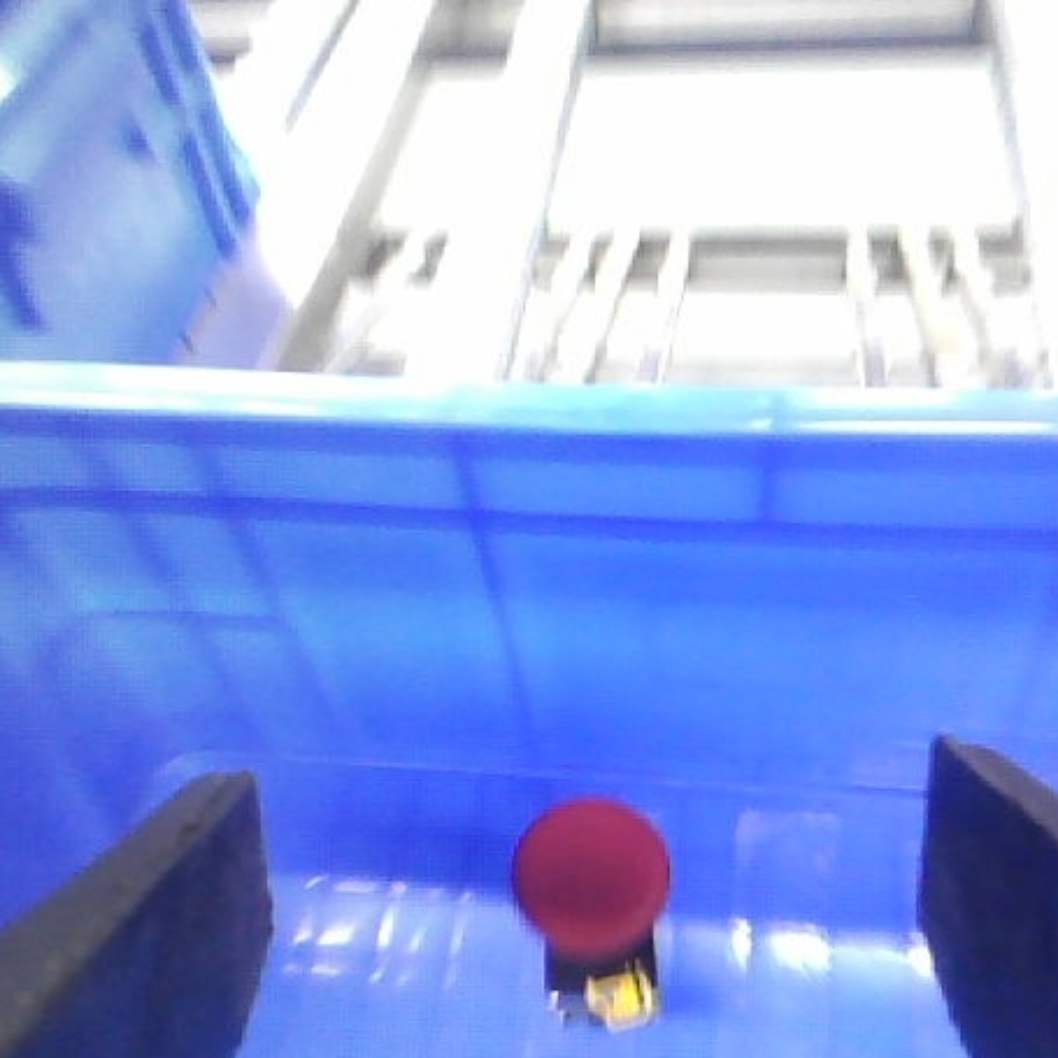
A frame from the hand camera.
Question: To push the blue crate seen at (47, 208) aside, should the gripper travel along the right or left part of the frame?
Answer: left

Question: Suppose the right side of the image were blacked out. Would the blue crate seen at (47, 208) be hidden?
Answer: no

